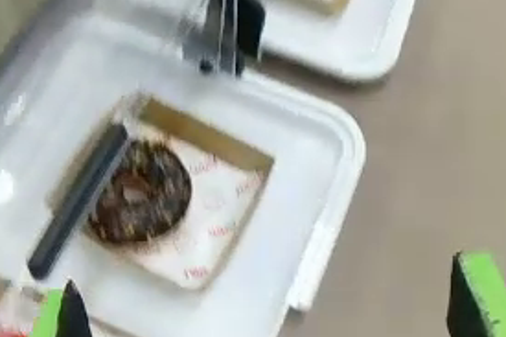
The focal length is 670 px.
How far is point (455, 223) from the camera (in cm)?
54.7
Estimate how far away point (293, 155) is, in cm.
56.4
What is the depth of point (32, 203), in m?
0.508
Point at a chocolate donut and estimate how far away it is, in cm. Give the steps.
Position in the image: (142, 205)
Opposite edges: (121, 243), (172, 151)
Size in pixels = √((172 − 121)² + (243 − 151)²) = 105 px
Physical size ≈ 8.6 cm
Depth = focal length × physical size ÷ size in pixels = 670 × 8.6 ÷ 105 = 54.9 cm
